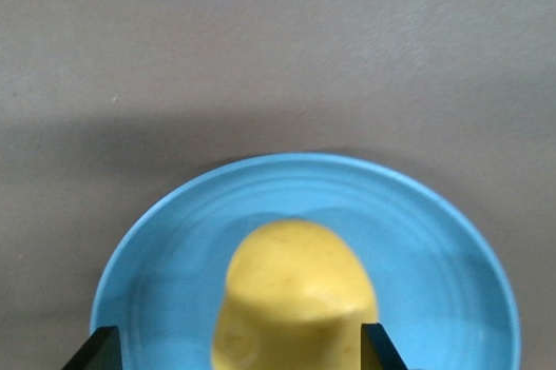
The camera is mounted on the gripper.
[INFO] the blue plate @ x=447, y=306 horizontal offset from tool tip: right by 9.7 centimeters
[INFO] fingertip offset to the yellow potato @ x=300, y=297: right by 2.4 centimeters; up by 1.4 centimeters; forward by 0.4 centimeters
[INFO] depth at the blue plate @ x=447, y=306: 19.3 centimeters
